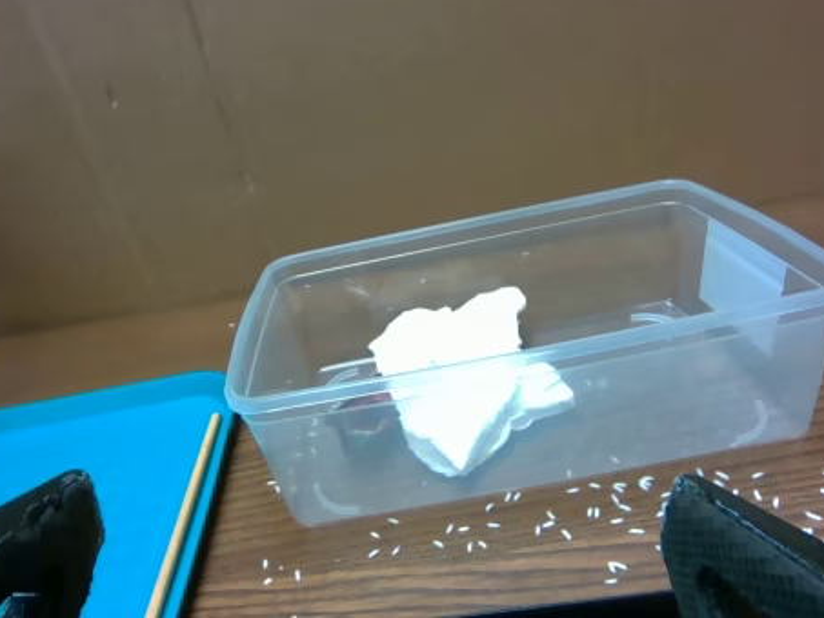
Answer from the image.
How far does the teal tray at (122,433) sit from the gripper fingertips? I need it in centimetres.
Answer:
About 41.7 centimeters straight-line.
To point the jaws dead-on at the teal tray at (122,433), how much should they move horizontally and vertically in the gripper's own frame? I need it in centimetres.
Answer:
Go 20.0 centimeters left and 21.9 centimeters down.
